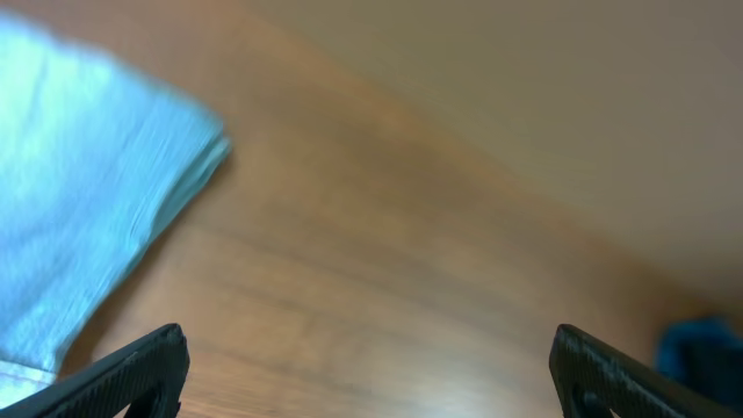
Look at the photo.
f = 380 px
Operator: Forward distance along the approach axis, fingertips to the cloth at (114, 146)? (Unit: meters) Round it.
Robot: 0.21
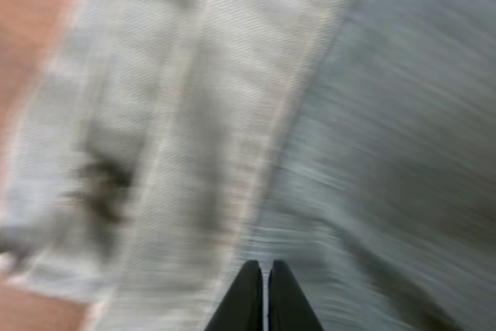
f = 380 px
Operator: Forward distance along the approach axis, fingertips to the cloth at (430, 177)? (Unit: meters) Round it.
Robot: 0.04
